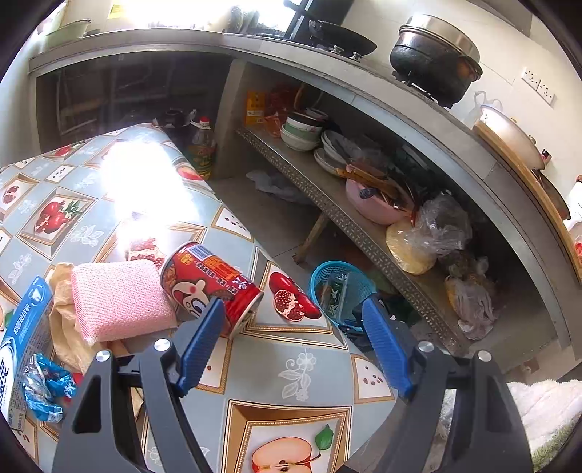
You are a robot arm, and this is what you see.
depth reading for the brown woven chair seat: not in the image
point (x=332, y=239) distance from lens: 45.2 in
larger camera distance the fruit-print tablecloth located at (x=291, y=368) or point (x=444, y=101): point (x=444, y=101)
red drink can (x, y): (x=211, y=284)
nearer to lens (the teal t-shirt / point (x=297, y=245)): not found
pink sponge (x, y): (x=120, y=298)
